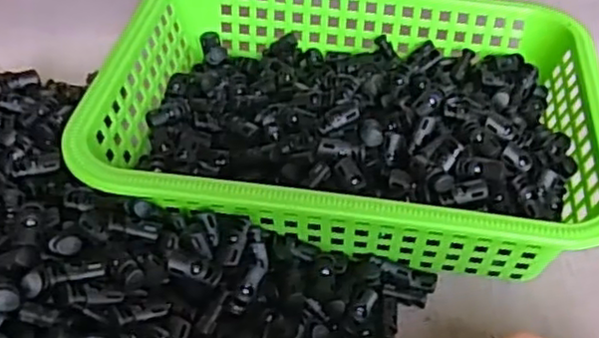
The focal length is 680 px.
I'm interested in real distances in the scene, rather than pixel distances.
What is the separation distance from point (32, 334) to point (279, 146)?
16.7cm

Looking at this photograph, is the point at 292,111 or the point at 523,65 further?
the point at 523,65

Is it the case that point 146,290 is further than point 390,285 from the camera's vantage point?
No

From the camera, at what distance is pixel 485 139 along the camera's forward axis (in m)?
0.388

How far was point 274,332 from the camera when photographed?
33.2 cm

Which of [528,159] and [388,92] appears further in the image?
[388,92]

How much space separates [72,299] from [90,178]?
0.210 ft

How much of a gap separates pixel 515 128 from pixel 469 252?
0.091m

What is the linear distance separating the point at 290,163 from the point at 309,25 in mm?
150

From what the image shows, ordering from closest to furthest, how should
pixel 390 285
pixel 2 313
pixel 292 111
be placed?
pixel 2 313, pixel 390 285, pixel 292 111

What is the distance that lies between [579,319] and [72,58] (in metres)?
0.422

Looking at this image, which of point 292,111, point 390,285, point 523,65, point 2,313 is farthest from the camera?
point 523,65

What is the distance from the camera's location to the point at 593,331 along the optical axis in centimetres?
37.2

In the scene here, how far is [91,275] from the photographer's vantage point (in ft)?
1.077

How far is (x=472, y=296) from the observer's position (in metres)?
0.391

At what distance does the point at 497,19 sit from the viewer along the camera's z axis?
1.565 feet

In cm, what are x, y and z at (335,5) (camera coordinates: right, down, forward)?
(2.6, -11.7, 49.1)

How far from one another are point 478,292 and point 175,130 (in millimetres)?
210

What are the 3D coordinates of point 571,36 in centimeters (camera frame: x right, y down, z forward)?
(18.4, -9.0, 45.0)

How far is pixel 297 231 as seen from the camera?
37.9 cm

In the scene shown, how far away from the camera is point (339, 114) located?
402mm

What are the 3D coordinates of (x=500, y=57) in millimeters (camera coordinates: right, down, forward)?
(143, -79, 475)

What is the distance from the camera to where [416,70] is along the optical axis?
45.9 centimetres
